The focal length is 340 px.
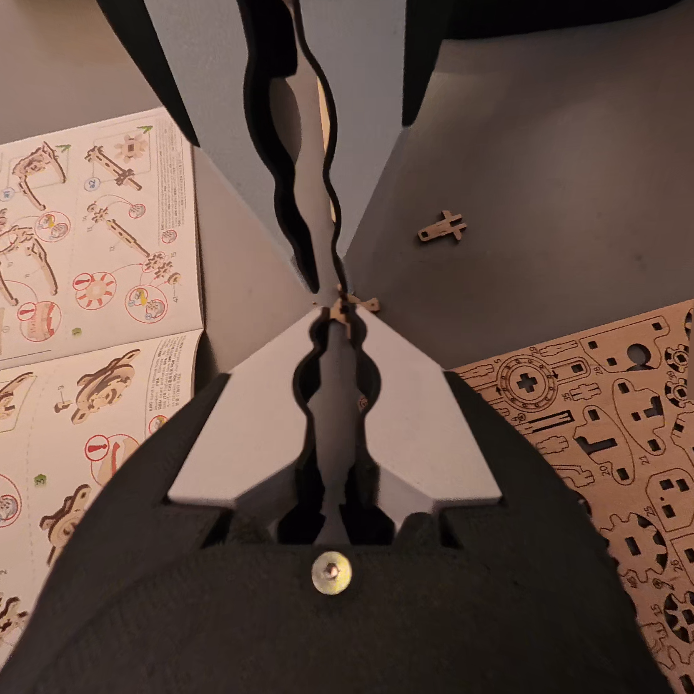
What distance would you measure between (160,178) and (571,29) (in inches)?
10.17

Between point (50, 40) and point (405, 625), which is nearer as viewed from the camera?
point (405, 625)

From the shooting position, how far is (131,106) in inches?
8.21

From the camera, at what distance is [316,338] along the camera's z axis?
114 millimetres

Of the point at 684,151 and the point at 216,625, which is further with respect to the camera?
the point at 684,151

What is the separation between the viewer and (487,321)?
0.517ft

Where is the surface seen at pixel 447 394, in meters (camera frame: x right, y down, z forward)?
(0.026, 0.012, 0.089)

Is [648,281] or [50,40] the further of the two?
[50,40]

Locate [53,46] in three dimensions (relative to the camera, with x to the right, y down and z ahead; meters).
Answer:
(-0.207, -0.212, 0.229)

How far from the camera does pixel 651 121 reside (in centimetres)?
17.8

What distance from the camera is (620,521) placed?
13.2 cm

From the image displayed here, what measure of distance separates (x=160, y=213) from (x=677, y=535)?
27.7cm

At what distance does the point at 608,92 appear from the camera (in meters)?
0.184

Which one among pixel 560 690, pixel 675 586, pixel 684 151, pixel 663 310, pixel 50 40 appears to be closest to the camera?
pixel 560 690

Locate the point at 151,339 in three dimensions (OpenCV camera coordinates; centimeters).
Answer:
(-9.8, -0.4, 16.7)

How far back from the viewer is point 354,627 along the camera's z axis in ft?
0.150

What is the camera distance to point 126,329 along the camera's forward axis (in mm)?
168

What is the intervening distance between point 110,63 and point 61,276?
15.8 cm

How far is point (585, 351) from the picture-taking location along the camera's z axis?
0.149 meters

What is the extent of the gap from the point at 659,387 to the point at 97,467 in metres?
0.236

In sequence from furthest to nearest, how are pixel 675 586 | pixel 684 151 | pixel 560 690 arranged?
pixel 684 151 > pixel 675 586 > pixel 560 690

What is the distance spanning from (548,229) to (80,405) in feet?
0.765

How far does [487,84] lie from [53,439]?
285 millimetres
